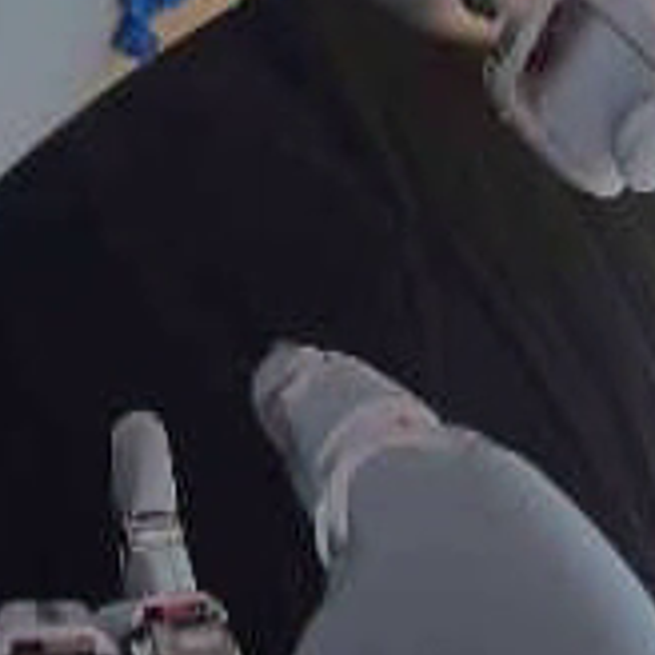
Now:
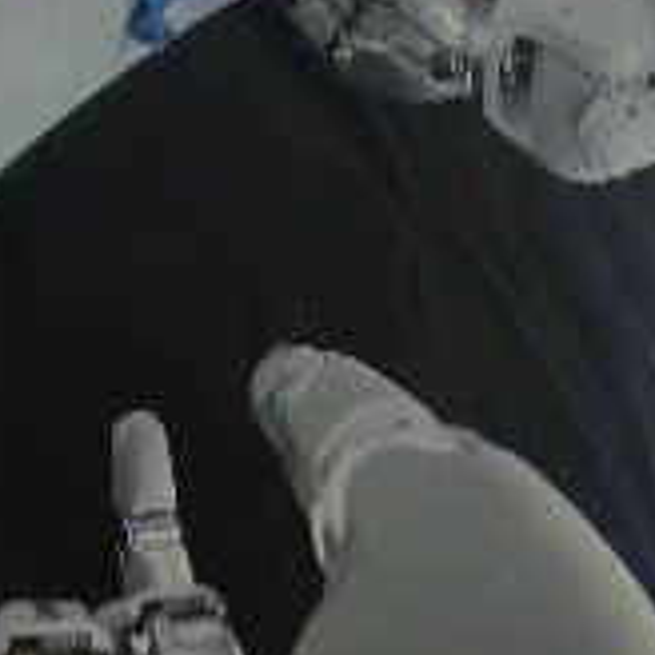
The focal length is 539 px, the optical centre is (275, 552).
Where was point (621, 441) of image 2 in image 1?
[620, 443]
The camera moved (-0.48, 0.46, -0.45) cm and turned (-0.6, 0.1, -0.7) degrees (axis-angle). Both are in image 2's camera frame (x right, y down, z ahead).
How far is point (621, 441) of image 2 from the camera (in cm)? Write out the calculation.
Match in image 1: (620, 443)
Lens distortion: too large to triangulate
Depth by eye ≈ 129.8 cm
